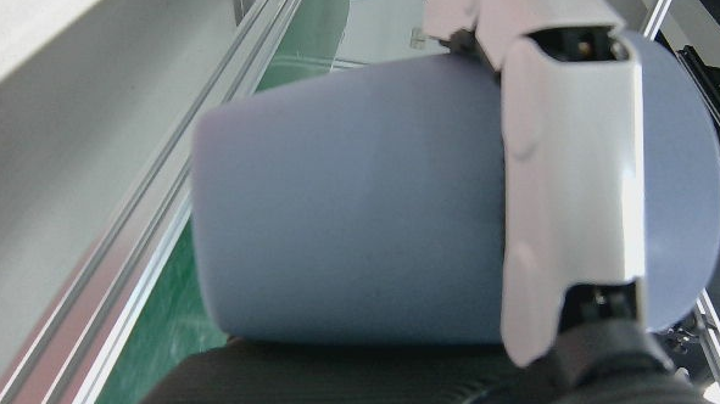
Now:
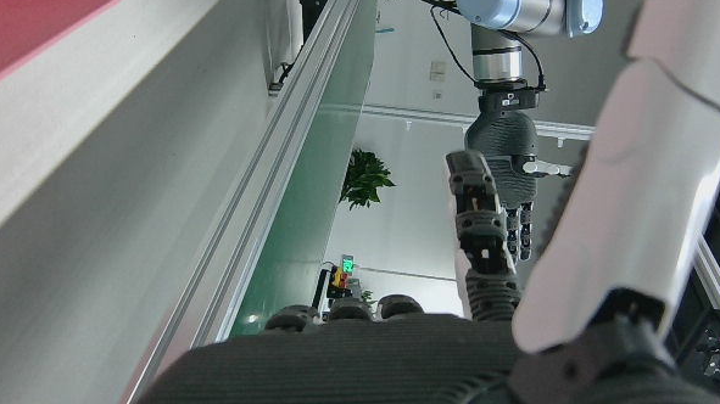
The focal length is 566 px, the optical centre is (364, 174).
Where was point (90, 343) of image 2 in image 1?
[37, 273]
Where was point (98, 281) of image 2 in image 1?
[45, 210]
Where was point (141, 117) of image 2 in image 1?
[96, 43]
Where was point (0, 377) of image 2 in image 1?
out of view
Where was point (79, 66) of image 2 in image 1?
out of view
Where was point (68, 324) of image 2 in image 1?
[12, 250]
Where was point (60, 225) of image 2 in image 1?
[2, 145]
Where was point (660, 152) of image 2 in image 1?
moved
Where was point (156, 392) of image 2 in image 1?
on the gripper
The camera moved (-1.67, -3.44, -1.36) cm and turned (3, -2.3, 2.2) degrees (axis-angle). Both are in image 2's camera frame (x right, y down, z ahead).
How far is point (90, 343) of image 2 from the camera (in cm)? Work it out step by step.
Match in image 1: (37, 273)
Lens distortion: small
With the camera's turn undone = (37, 273) rotated by (-3, 2.3, -2.2) degrees = (68, 313)
Shift in y = 313 - 343 = -30 px
Pixels from centre = 313 - 174 = 139 px
Depth = (focal length · move down - pixels from centre · move ahead) / shift = (566 · (-3.44) - 139 · (-1.36)) / (-30) = (-1947.04 - (-189.04)) / (-30) = -1758 / (-30) = 58.6 cm
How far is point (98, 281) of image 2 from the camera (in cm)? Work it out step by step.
Match in image 1: (45, 210)
Lens distortion: small
With the camera's turn undone = (45, 210) rotated by (-3, 2.3, -2.2) degrees = (75, 250)
Shift in y = 250 - 281 = -31 px
Pixels from centre = 250 - 174 = 76 px
Depth = (focal length · move down - pixels from centre · move ahead) / shift = (566 · (-3.44) - 76 · (-1.36)) / (-31) = (-1947.04 - (-103.36)) / (-31) = -1843.68 / (-31) = 59.5 cm
